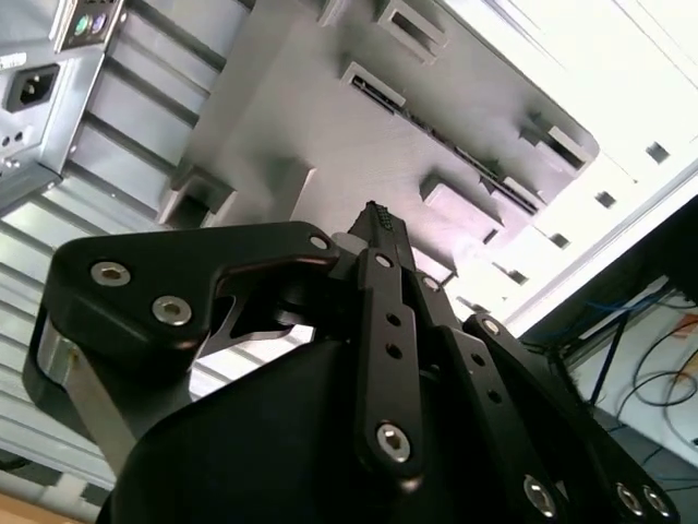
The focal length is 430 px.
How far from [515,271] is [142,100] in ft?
0.917

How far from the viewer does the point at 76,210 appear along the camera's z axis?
1.016 ft

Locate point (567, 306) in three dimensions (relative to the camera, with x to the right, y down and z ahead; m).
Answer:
(0.613, 0.133, 1.198)

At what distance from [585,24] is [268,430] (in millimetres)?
267

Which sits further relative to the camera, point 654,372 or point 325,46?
point 654,372

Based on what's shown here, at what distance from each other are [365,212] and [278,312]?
0.214 feet

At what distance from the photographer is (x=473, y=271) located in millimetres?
312

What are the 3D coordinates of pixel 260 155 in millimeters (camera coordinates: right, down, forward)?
(-56, -65, 275)

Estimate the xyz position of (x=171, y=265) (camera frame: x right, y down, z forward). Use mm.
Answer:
(-35, 1, 85)

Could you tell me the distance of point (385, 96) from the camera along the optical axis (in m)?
0.231

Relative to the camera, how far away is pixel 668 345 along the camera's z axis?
1224 mm

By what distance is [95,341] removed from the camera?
0.072 meters

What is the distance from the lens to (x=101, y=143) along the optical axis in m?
0.282

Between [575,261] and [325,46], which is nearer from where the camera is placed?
[325,46]

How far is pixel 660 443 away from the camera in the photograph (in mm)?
1490

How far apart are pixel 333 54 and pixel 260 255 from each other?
7.18 inches

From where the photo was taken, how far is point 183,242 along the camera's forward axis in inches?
3.66

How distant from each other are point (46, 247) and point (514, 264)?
1.162 ft

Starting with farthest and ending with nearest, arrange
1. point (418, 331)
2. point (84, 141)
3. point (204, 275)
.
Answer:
1. point (84, 141)
2. point (418, 331)
3. point (204, 275)

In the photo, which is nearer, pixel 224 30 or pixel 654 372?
pixel 224 30

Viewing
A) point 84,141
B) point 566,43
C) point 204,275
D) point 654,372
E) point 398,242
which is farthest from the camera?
point 654,372

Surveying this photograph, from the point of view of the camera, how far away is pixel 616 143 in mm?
266

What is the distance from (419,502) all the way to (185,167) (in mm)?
264
